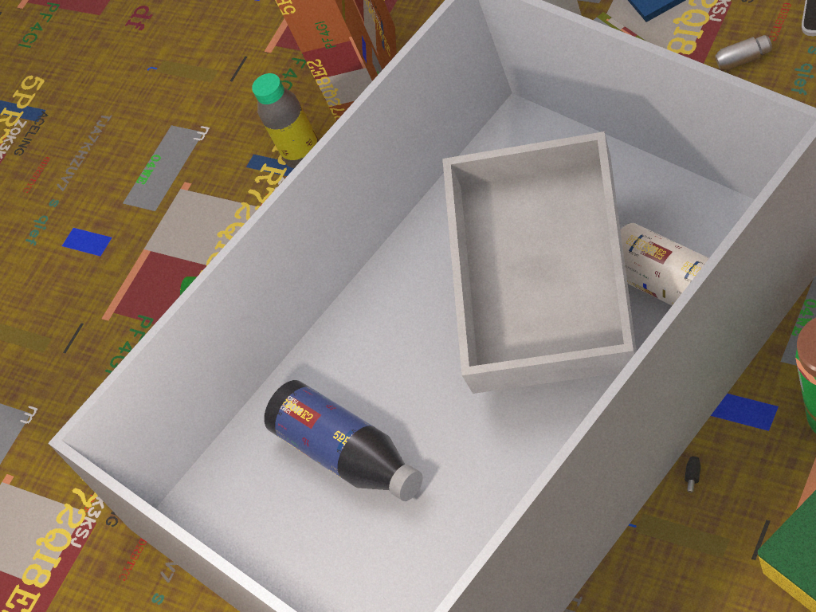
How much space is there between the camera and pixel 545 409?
1.490 m

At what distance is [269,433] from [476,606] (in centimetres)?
37.5

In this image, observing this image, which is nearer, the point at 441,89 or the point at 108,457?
the point at 108,457

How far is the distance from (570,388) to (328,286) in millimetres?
271

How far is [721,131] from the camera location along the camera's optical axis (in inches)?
58.77

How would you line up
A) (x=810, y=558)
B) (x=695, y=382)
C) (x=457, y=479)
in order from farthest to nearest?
(x=457, y=479)
(x=695, y=382)
(x=810, y=558)

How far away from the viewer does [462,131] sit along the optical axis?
1.674 metres

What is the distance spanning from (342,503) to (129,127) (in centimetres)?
57.9

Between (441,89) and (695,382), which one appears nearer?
(695,382)

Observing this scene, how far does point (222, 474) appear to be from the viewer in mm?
1553

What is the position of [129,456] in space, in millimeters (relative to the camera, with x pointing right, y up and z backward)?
(-253, -136, -1493)

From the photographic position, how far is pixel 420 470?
1493 mm

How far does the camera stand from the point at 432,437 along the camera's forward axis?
1509mm

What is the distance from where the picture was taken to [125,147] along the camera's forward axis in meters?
1.838

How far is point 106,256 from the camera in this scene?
5.757ft

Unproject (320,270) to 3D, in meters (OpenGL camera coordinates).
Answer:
(-0.084, 0.034, -1.592)

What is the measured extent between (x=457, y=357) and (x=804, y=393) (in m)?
0.342
